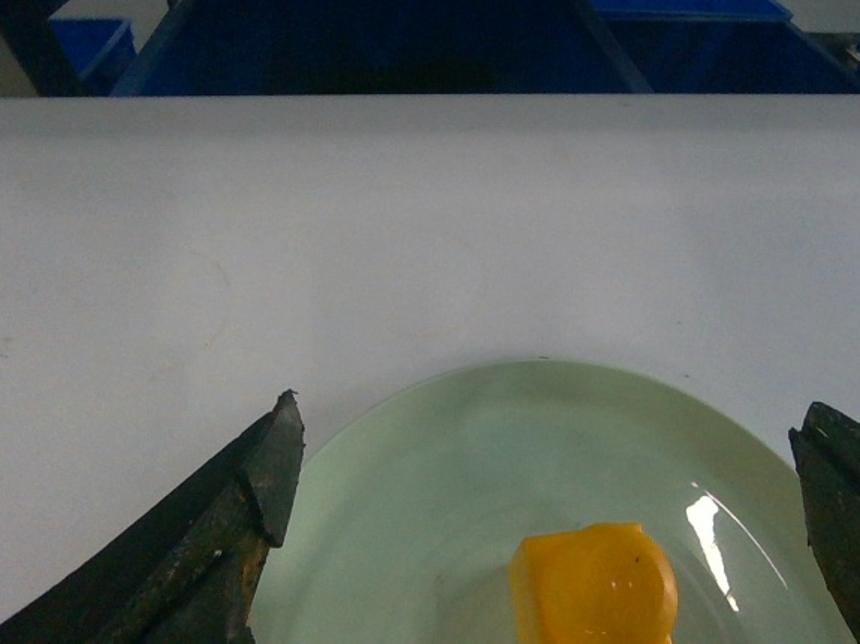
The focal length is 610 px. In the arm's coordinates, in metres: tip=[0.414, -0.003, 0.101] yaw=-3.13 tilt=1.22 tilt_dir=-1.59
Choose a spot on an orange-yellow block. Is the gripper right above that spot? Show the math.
Orange-yellow block: at (593, 584)
Spot straight below the gripper: (514, 544)
Offset right in the picture ≈ 0.015 m
Offset up in the picture ≈ -0.013 m
Picture right, in the arm's axes = (cos(yaw), sin(yaw)) = (cos(-3.13), sin(-3.13)) = (-1.000, -0.012)
Picture up, in the arm's axes = (-sin(yaw), cos(yaw)) = (0.012, -1.000)
Move = offset right × picture right + offset up × picture up = 0.015 × (-1.000, -0.012) + (-0.013) × (0.012, -1.000) = (-0.015, 0.013) m
New position = tip + move = (0.414, -0.003) + (-0.015, 0.013) = (0.399, 0.010) m
Distance to move = √((-0.015)² + 0.013²) = 0.01985 m
Lined up (within 0.02 m)? 0.01985 < 0.02, so yes
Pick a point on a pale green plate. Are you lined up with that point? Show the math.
Pale green plate: at (416, 505)
Spot straight below the gripper: (514, 544)
Offset right in the picture ≈ -0.025 m
Offset up in the picture ≈ 0.020 m
Picture right, in the arm's axes = (cos(yaw), sin(yaw)) = (cos(-3.13), sin(-3.13)) = (-1.000, -0.012)
Picture up, in the arm's axes = (-sin(yaw), cos(yaw)) = (0.012, -1.000)
Move = offset right × picture right + offset up × picture up = -0.025 × (-1.000, -0.012) + 0.020 × (0.012, -1.000) = (0.025, -0.020) m
New position = tip + move = (0.414, -0.003) + (0.025, -0.020) = (0.439, -0.023) m
Distance to move = √(0.025² + (-0.020)²) = 0.032 m
Lined up (within 0.02 m)? 0.032 ≥ 0.02, so no
